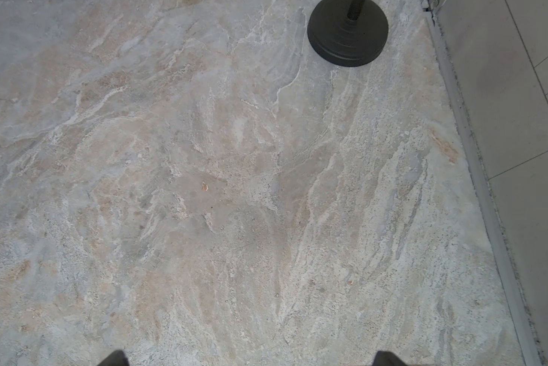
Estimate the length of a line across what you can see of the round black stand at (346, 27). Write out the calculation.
Actual span ≈ 12.0 cm
Opposite edges: (309, 41), (384, 14)
Apparent span = sqrt((384 - 309)^2 + (41 - 14)^2) = 80 px
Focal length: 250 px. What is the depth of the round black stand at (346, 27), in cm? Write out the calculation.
Depth = focal length * actual span / apparent span = 250 * 12.0 / 80 = 37.5 cm
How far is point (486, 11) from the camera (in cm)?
35.4
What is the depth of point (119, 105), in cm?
34.7
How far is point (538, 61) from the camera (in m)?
0.303
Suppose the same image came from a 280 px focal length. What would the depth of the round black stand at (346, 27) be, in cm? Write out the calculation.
Depth = focal length * actual span / apparent span = 280 * 12.0 / 80 = 42.0 cm
